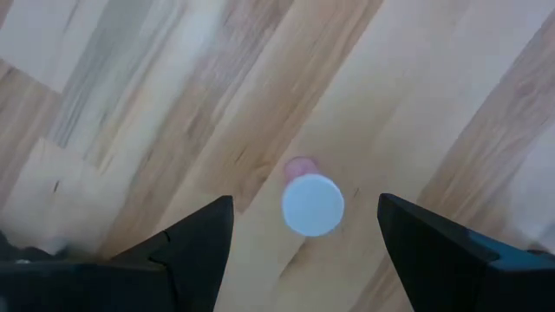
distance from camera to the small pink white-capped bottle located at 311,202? 120 mm
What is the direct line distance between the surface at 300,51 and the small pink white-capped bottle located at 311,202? 95 mm
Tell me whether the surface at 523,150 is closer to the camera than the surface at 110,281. nope
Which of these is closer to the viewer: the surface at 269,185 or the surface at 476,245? the surface at 476,245
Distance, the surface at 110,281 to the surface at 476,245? 75 mm
